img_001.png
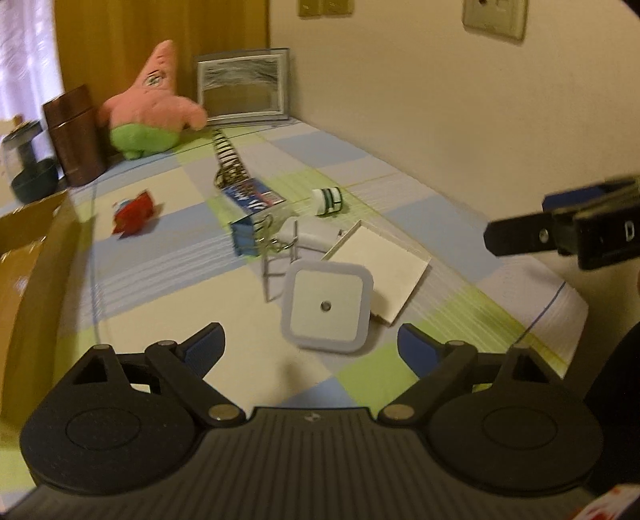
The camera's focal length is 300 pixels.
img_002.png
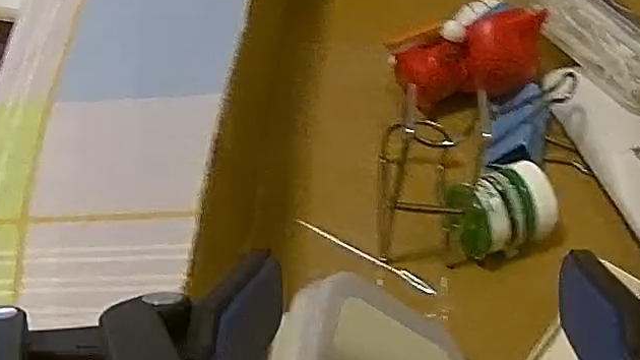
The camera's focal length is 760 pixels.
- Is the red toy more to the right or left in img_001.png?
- left
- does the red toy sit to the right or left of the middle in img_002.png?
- right
